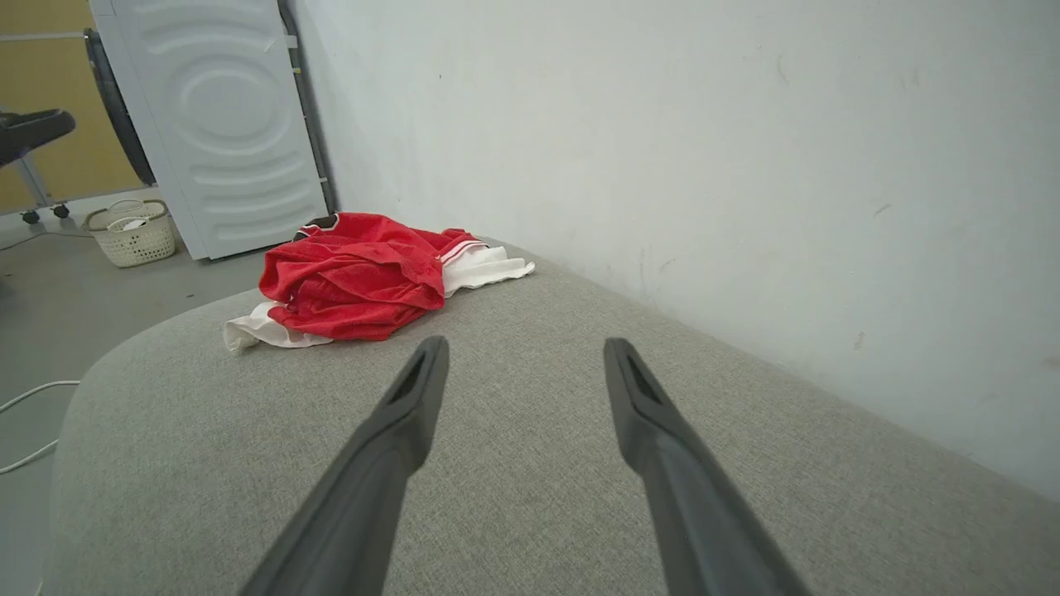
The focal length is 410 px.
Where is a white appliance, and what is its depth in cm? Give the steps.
Location: (224, 123)
Opposite edges: (139, 138), (295, 81)
Size in pixels = √((295 - 139)² + (138 - 81)²) = 166 px
Actual size ≈ 50.8 cm
Depth = focal length × actual size / size in pixels = 410 × 50.8 / 166 = 125.5 cm
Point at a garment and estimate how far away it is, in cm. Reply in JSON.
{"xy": [356, 282], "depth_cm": 37.1}
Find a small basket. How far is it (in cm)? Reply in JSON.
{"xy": [133, 233], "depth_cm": 148.5}
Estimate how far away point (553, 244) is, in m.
0.730
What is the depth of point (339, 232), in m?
0.475
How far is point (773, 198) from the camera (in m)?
0.418
